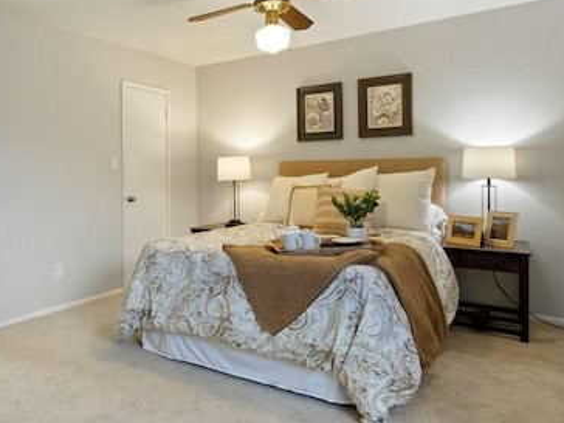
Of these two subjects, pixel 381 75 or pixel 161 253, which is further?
pixel 381 75

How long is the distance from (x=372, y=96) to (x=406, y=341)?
266cm

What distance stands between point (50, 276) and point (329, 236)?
2345 mm

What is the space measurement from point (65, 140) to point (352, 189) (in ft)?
8.18

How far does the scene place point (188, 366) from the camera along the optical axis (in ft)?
9.40

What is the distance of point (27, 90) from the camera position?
3456 mm

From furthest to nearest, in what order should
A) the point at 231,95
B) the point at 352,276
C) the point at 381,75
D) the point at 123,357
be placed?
the point at 231,95 > the point at 381,75 > the point at 123,357 > the point at 352,276

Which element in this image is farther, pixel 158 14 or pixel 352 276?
pixel 158 14

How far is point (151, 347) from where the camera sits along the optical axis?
304 cm

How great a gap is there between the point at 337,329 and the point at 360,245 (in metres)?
0.59

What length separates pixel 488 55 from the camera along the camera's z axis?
3.97 meters

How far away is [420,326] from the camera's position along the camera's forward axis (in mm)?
2578

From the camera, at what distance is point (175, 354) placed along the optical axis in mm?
2942

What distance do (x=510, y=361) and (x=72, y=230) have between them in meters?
3.37

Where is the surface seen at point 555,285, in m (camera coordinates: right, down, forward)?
(1.99, 0.53, 3.93)

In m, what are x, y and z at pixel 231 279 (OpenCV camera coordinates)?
(-0.30, 0.38, 2.70)

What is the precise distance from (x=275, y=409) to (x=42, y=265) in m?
2.39

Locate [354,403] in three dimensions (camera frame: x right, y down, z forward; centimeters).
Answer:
(33, 92, 245)

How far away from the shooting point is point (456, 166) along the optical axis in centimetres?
417

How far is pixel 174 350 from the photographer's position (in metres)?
2.95

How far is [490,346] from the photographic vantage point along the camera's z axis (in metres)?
3.42

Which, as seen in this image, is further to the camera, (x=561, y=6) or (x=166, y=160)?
(x=166, y=160)

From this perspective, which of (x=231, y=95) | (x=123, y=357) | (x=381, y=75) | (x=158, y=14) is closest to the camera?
(x=123, y=357)
